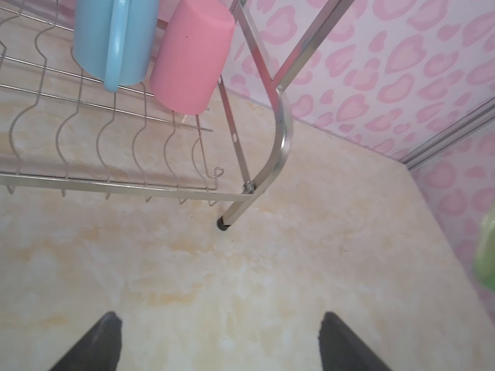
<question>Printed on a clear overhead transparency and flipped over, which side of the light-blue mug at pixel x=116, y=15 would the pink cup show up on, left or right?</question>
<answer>Left.</answer>
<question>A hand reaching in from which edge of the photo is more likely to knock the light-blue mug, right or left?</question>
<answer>Left.</answer>
